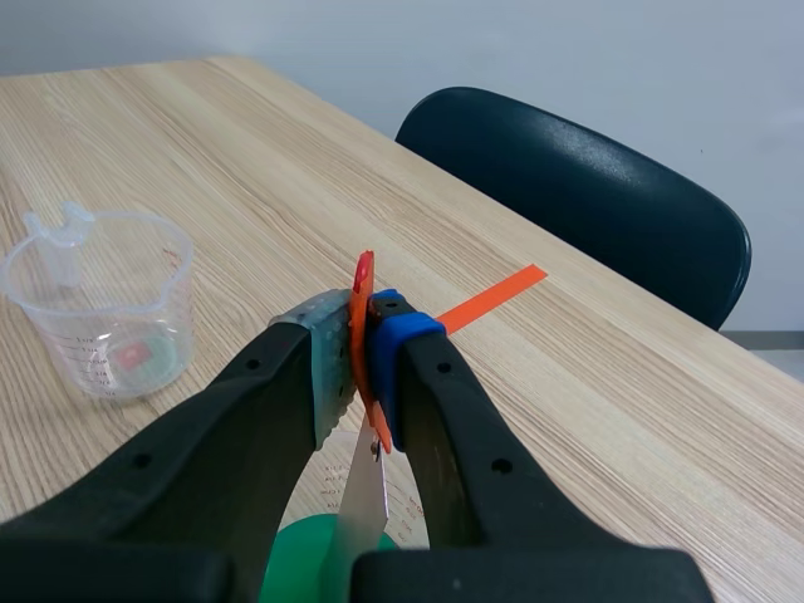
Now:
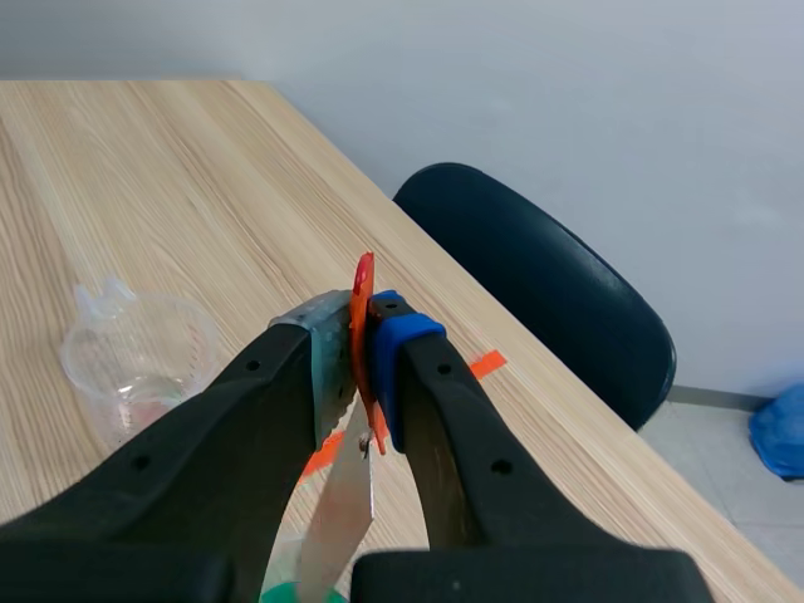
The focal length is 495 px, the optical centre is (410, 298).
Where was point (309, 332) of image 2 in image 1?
on the gripper
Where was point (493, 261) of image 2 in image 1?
[514, 182]
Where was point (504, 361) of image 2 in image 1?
[544, 274]
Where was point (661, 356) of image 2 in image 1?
[731, 242]
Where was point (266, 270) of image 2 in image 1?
[261, 214]
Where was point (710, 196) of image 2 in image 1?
[743, 107]
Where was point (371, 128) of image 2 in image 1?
[364, 89]
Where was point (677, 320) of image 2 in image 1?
hidden
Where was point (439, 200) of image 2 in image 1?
[444, 129]
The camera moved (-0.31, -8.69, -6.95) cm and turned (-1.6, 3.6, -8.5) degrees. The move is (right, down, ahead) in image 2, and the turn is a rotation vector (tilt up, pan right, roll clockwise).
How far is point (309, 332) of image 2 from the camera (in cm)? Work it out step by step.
In image 1: it moves with the camera, so can't triangulate
Depth by eye: about 10.0 cm
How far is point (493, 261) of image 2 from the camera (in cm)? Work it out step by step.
In image 1: (514, 182)
Lens distortion: small
Corrected for the turn = (514, 182) rotated by (1.6, -3.6, 8.5) degrees = (499, 183)
Disparity in y = 183 - 261 = -78 px
Pixels from centre = 183 - 298 = -115 px
Depth = (focal length * move down - pixels from centre * move ahead) / disparity = (495 * (-8.69) - (-115) * (-6.95)) / (-78) = (-4301.55 - 799.25) / (-78) = -5100.8 / (-78) = 65.4 cm
